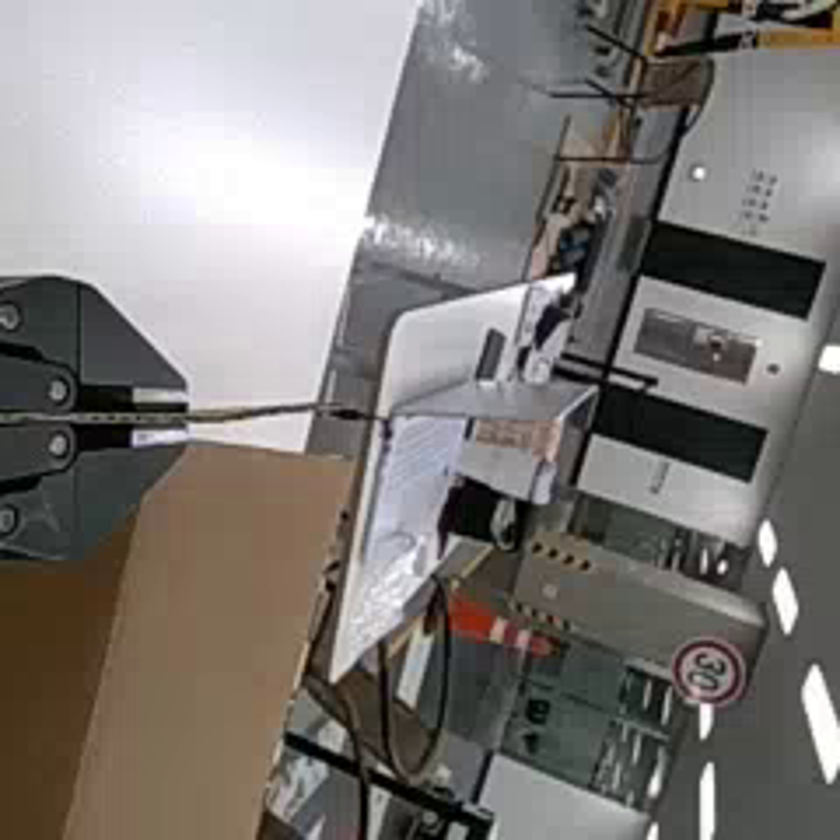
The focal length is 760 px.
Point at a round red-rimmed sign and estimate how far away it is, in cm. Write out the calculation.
Pixel: (708, 666)
Opposite edges: (673, 672), (743, 672)
Span in the image = 743 - 673 = 70 px
True span ≈ 43.1 cm
Depth = focal length × true span / span in the image = 760 × 43.1 / 70 = 467.9 cm
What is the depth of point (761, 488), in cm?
1044.6
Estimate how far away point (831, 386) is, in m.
8.75
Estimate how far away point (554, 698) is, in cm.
1198.6
